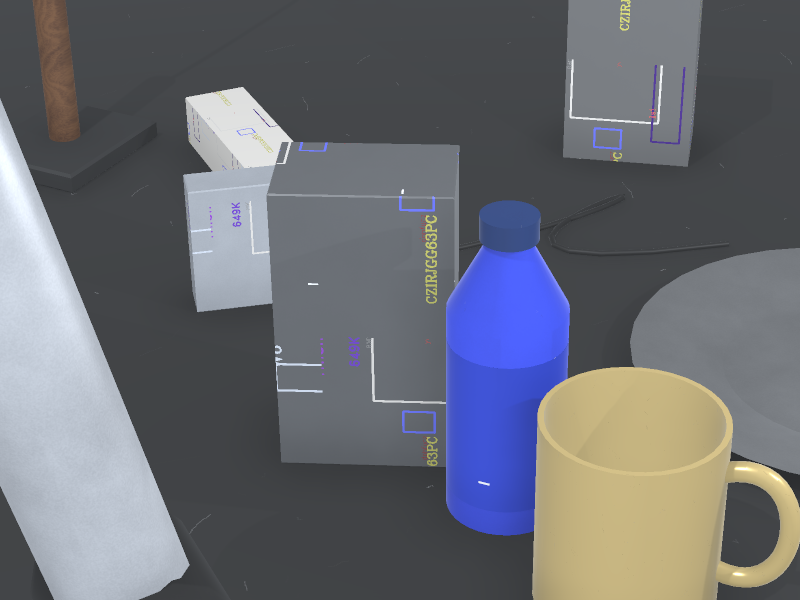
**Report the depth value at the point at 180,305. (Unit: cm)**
115.4

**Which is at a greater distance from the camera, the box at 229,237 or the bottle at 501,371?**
box

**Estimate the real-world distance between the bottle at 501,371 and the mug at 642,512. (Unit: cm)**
11.2

